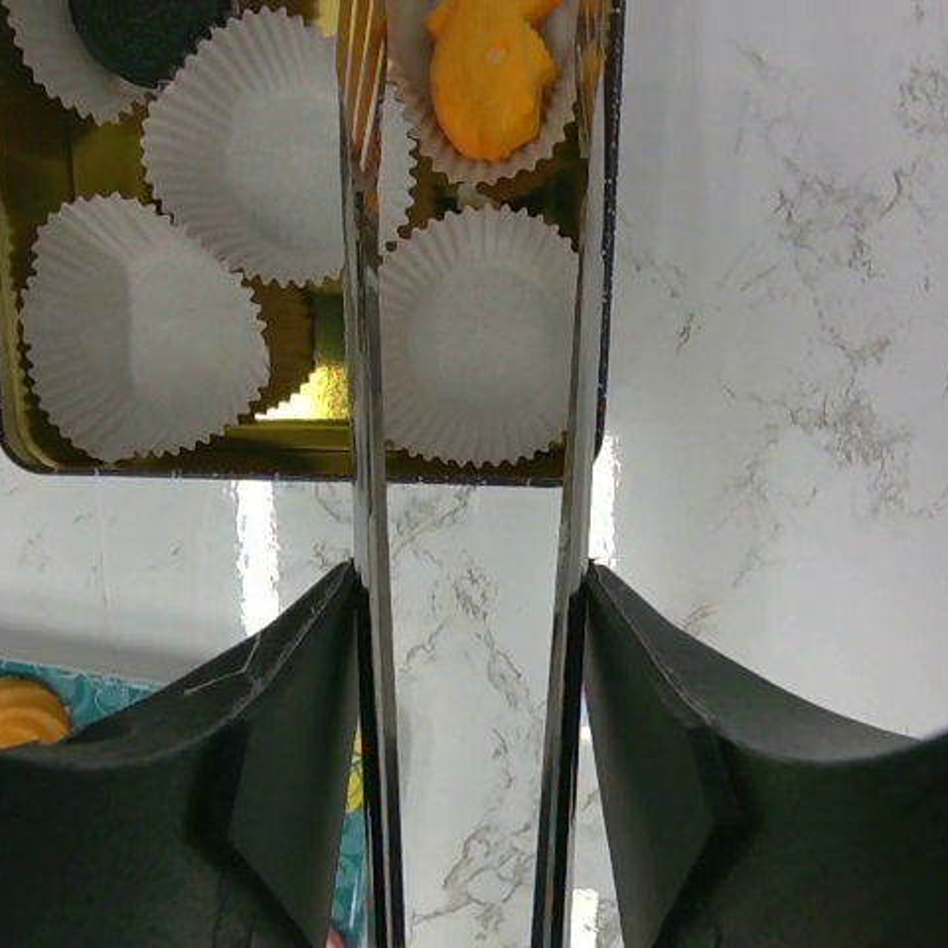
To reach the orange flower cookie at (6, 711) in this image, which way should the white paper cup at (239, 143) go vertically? down
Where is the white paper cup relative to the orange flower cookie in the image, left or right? right
